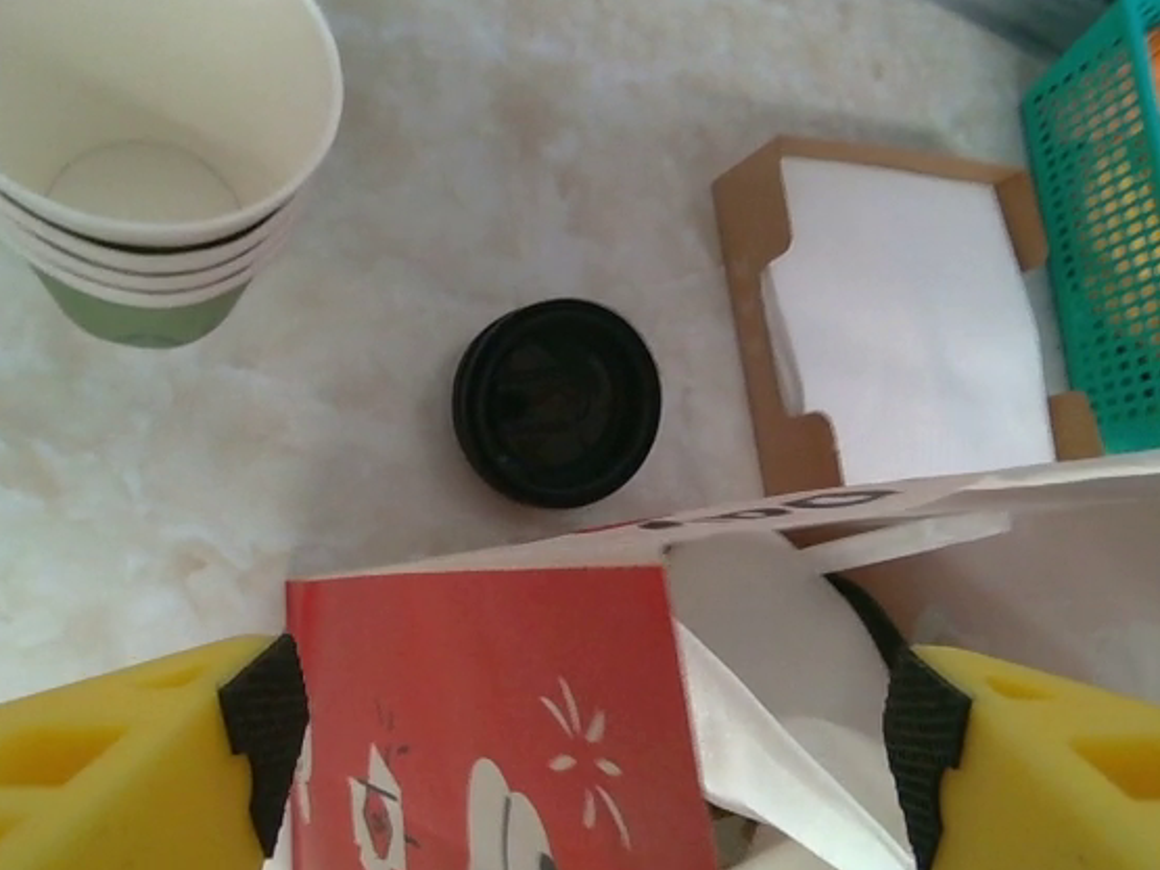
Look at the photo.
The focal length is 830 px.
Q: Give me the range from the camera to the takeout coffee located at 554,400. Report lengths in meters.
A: around 0.364 m
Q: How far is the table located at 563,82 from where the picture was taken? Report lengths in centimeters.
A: around 43.3 cm
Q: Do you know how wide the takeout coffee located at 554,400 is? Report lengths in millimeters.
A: around 95 mm
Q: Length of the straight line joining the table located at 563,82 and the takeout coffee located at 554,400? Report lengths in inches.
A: around 7.1 in
